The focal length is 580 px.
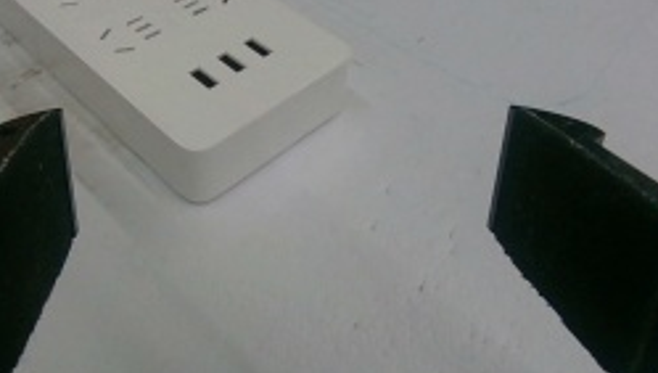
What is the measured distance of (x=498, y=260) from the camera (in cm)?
21.5

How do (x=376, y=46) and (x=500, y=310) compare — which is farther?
(x=376, y=46)

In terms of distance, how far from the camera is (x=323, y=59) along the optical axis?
226 millimetres

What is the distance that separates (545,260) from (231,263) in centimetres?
11.7

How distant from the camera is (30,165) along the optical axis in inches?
3.55

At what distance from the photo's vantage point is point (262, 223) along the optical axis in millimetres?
210

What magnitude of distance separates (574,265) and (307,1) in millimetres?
237

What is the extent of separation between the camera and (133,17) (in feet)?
0.75

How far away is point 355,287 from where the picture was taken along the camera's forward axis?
0.653 feet

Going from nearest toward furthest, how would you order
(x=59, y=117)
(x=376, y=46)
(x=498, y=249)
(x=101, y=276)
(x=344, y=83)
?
(x=59, y=117)
(x=101, y=276)
(x=498, y=249)
(x=344, y=83)
(x=376, y=46)

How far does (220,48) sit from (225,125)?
43mm

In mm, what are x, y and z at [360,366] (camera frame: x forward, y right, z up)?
(182, 9, -55)

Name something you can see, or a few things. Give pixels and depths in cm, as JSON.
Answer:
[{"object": "power strip", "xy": [141, 22], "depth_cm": 22.8}]

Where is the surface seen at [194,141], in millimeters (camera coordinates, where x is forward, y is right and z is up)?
(191, -46, 15)

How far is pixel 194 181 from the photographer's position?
0.20 m

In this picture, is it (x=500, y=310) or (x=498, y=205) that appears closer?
(x=498, y=205)

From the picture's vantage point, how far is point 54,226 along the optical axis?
0.326 feet
